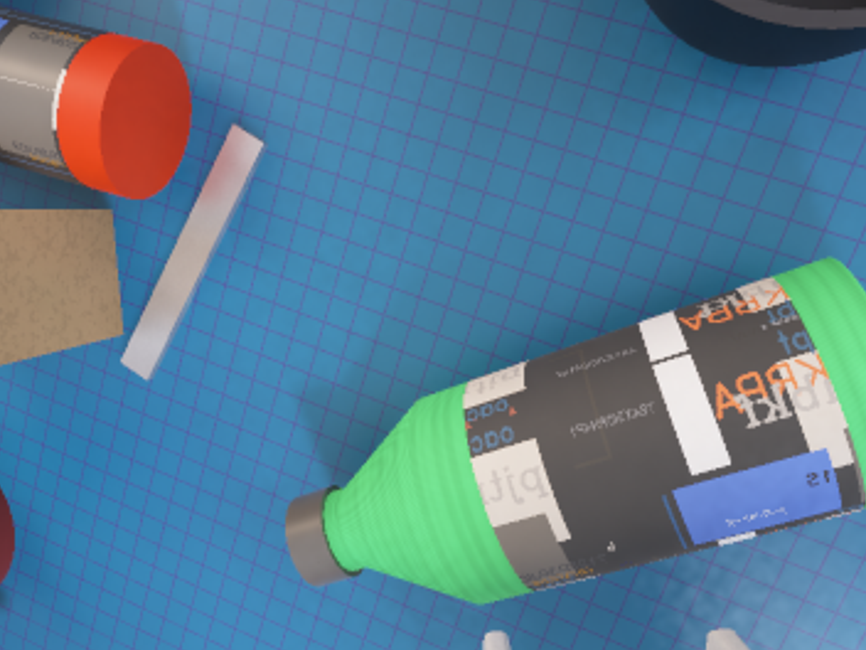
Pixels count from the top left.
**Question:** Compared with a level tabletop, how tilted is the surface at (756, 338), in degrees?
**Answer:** 45

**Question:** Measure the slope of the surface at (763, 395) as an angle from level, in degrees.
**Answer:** 20

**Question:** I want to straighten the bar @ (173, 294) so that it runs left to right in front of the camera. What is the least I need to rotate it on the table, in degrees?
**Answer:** 59

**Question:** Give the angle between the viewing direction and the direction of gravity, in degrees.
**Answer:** 15

